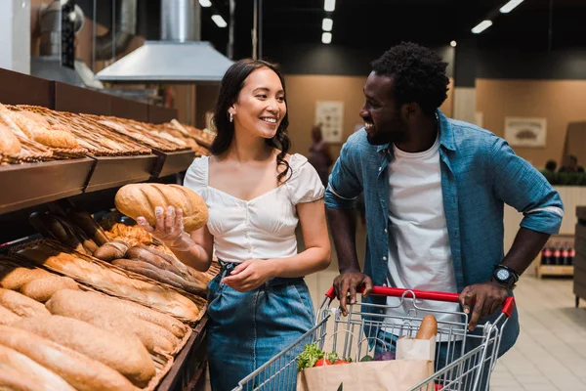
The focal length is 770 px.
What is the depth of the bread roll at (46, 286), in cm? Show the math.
Edges: (20, 291), (79, 286)
Real span ≈ 17.7 cm
Span in the image = sqrt((79 - 20)^2 + (291 - 286)^2) = 59 px
Distance from the camera = focal length * real span / span in the image = 770 * 17.7 / 59 = 231.0 cm
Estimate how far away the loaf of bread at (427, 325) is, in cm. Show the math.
Edges: (426, 314), (426, 339)
Real span ≈ 6.8 cm
Span in the image = 339 - 314 = 25 px
Distance from the camera = focal length * real span / span in the image = 770 * 6.8 / 25 = 209.4 cm
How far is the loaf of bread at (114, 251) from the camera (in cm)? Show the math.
Edges: (94, 256), (129, 244)
Real span ≈ 14.8 cm
Span in the image = sqrt((129 - 94)^2 + (256 - 244)^2) = 37 px
Distance from the camera = focal length * real span / span in the image = 770 * 14.8 / 37 = 308.0 cm
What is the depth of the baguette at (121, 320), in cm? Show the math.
Edges: (53, 294), (179, 344)
Real span ≈ 37.7 cm
Span in the image = sqrt((179 - 53)^2 + (344 - 294)^2) = 136 px
Distance from the camera = focal length * real span / span in the image = 770 * 37.7 / 136 = 213.4 cm
